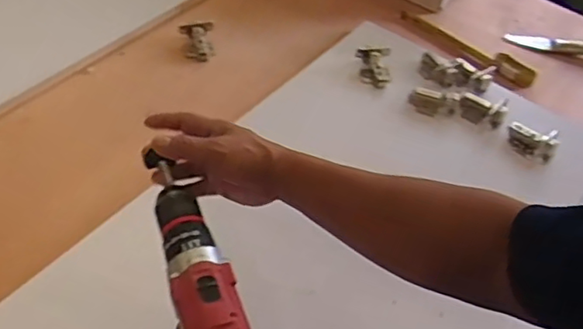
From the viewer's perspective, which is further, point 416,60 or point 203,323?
point 416,60

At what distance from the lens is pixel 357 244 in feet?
1.866

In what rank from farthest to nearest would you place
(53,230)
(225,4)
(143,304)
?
(225,4), (53,230), (143,304)

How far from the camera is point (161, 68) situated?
1033 millimetres

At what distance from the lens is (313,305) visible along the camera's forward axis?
0.762 meters

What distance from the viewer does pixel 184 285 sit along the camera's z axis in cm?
51.1

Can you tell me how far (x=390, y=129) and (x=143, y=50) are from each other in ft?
1.414

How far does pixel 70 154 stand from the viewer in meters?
0.915

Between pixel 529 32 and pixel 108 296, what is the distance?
928 mm

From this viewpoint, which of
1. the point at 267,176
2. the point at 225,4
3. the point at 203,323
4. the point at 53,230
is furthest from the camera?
the point at 225,4

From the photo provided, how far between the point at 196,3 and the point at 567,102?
0.678 metres

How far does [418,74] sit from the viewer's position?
41.08 inches

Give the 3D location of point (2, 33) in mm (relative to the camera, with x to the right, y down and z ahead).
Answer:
(-577, -261, 1244)

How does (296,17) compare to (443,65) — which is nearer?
(443,65)

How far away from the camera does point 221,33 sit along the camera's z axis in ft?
3.556

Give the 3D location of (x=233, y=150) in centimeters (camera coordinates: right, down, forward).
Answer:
(-5.4, -1.3, 57.7)

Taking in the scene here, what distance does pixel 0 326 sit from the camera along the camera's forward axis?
0.716 meters

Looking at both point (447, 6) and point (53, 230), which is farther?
point (447, 6)

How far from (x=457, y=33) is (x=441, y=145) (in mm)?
273

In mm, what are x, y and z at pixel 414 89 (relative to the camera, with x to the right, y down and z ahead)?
(197, -120, 999)

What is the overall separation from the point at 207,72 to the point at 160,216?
0.521 metres

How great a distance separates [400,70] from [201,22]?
1.155 ft

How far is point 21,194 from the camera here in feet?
2.856
